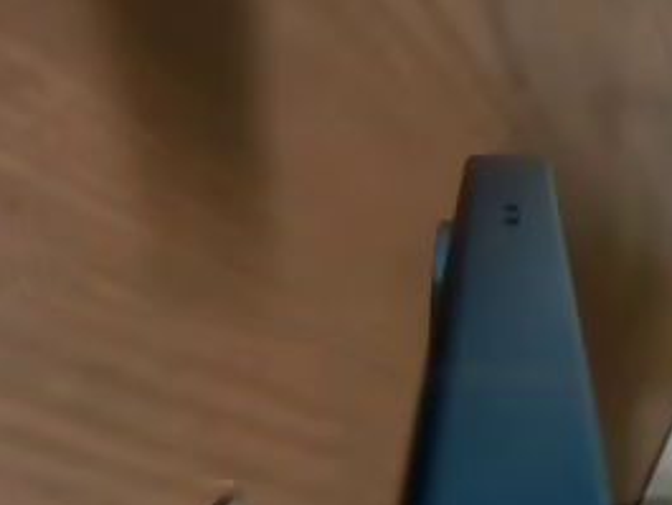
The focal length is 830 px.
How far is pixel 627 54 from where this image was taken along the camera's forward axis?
1.219 ft

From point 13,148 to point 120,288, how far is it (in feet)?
0.155

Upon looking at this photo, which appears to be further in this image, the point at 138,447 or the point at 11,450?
the point at 138,447

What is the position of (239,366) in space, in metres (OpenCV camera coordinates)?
(-0.030, 0.037, 0.273)

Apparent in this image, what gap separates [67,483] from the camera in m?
0.245

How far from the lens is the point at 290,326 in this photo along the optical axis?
0.929ft

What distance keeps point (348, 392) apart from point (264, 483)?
0.044m

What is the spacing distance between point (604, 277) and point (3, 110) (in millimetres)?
302

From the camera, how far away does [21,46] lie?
8.10 inches

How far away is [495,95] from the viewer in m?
0.319

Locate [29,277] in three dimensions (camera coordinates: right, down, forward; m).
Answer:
(-0.075, 0.007, 0.222)

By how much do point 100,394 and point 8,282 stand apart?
0.043 metres

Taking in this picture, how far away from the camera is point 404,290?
31.6 centimetres

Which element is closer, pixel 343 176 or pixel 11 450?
pixel 11 450

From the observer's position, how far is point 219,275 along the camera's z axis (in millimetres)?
259

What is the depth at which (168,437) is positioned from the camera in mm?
263

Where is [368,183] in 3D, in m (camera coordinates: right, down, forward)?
(0.012, -0.024, 0.289)

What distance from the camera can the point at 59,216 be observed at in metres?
0.223

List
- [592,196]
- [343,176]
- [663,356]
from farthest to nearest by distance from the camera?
[663,356] > [592,196] > [343,176]

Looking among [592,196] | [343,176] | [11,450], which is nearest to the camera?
[11,450]

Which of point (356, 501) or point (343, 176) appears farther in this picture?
point (356, 501)

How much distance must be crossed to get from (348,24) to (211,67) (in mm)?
50

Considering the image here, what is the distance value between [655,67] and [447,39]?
15.6 centimetres
